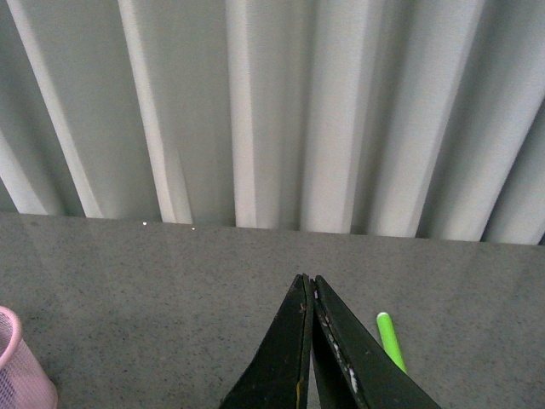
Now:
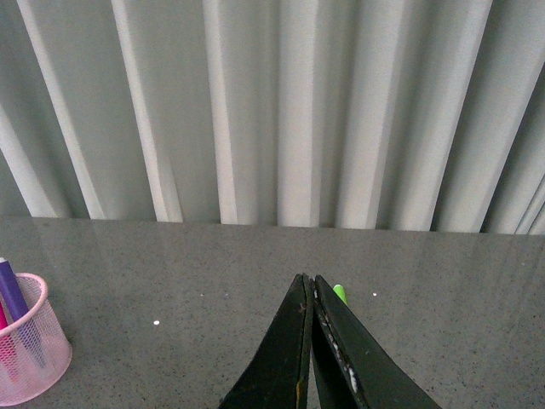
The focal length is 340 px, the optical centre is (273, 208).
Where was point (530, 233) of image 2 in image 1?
out of view
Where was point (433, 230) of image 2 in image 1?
[483, 240]
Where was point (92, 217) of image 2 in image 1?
[87, 216]
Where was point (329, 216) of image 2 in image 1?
[361, 220]
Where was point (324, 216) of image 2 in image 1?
[357, 221]
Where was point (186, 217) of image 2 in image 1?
[196, 218]
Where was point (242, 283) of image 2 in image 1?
[266, 305]
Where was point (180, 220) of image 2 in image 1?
[189, 221]
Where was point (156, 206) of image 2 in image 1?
[161, 205]
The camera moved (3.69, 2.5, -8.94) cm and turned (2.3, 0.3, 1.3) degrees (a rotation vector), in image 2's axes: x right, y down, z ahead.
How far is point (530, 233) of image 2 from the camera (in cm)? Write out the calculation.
Same point in image 1: out of view, so can't triangulate
Depth by eye ≈ 60.6 cm
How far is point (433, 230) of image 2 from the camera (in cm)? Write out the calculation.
Same point in image 1: (483, 240)
Lens distortion: small
Corrected for the turn = (483, 240) rotated by (-2.3, -0.3, -1.3) degrees = (482, 249)
Shift in x = 482 − 433 = 49 px
Pixels from centre = 482 − 273 = 209 px
Depth = (focal length × move right − pixels from centre × move ahead) ÷ shift = (340 × 3.69 − 209 × (-8.94)) ÷ 49 = (1254.6 − (-1868.46)) ÷ 49 = 3123.06 ÷ 49 = 63.7 cm
